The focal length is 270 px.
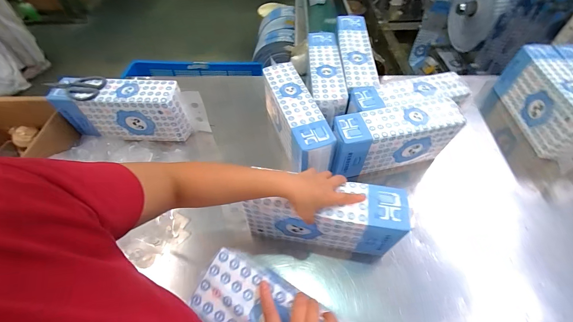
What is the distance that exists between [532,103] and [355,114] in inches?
22.95

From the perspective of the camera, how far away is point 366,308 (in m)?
0.56

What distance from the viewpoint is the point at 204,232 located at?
653mm

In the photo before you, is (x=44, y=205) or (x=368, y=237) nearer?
(x=44, y=205)

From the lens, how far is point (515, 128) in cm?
85.2

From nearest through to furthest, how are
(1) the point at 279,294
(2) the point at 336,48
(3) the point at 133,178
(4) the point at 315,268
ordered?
1. (3) the point at 133,178
2. (1) the point at 279,294
3. (4) the point at 315,268
4. (2) the point at 336,48

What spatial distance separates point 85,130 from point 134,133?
5.28 inches

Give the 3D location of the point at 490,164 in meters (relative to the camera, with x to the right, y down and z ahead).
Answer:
(0.580, 0.009, 0.757)

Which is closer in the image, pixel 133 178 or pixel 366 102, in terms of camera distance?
pixel 133 178

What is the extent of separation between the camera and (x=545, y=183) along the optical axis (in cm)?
76.1

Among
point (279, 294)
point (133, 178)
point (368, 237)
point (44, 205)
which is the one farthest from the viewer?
point (368, 237)

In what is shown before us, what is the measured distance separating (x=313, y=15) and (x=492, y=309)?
1503mm

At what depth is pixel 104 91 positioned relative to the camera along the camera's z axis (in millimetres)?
708

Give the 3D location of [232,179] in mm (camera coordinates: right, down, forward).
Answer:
(-88, 30, 445)

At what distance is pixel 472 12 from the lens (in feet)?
5.64

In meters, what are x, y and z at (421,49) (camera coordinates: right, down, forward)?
(1.120, -0.923, 2.203)

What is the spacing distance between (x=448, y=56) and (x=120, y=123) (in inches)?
88.36

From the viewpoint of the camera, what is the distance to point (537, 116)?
0.77 meters

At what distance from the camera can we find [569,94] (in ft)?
2.27

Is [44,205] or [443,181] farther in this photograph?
[443,181]

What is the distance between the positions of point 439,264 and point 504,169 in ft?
1.23

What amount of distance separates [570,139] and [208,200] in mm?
912

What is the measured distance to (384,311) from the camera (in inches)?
21.59
